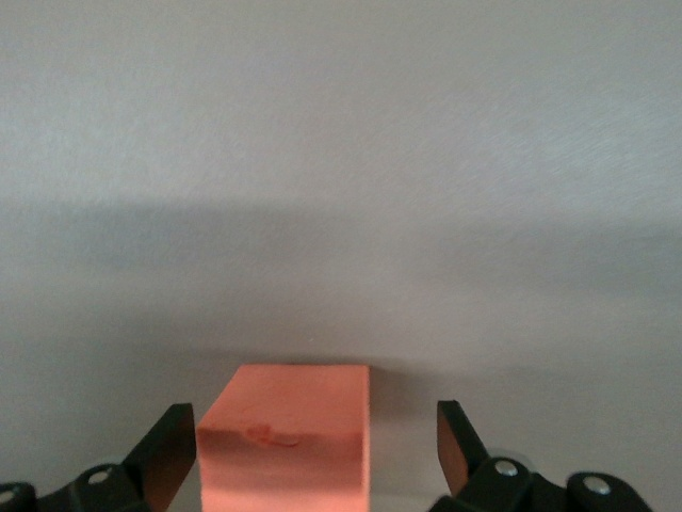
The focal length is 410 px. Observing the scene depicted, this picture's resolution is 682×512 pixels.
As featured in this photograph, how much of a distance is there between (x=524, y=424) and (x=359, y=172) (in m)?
0.141

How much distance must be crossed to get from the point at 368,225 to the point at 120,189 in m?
0.114

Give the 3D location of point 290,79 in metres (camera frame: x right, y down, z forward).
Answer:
(-0.023, -0.077, 0.178)

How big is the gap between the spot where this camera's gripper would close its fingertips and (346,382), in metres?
0.016

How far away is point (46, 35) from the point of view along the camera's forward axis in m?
0.181

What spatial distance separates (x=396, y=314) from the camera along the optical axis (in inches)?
7.54

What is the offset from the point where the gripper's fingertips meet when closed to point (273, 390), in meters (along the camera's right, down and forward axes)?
(-0.017, -0.006, 0.001)

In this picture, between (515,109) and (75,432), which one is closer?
(515,109)

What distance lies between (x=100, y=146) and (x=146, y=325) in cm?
8.5

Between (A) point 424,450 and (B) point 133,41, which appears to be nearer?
(B) point 133,41

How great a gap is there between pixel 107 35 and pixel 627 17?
218 mm

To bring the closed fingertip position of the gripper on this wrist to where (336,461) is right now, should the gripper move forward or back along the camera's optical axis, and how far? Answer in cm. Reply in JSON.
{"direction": "back", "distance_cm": 2.9}

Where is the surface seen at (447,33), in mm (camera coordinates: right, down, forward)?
(43, -93, 170)

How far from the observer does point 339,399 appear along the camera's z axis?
15.7 cm

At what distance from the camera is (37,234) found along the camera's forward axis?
7.62 inches

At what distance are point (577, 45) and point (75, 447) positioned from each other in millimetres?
301

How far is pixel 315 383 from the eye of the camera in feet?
0.561

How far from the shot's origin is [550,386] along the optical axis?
19.1 centimetres

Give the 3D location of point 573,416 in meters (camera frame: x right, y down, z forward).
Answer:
(0.108, 0.075, 0.192)

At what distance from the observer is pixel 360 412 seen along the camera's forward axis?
147 millimetres

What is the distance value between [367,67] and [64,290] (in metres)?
0.175

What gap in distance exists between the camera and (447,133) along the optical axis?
17.8 centimetres

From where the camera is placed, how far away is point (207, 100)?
179mm

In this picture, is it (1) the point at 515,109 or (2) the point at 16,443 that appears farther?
(2) the point at 16,443

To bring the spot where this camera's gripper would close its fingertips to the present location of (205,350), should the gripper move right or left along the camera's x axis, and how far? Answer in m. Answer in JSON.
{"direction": "left", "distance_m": 0.056}
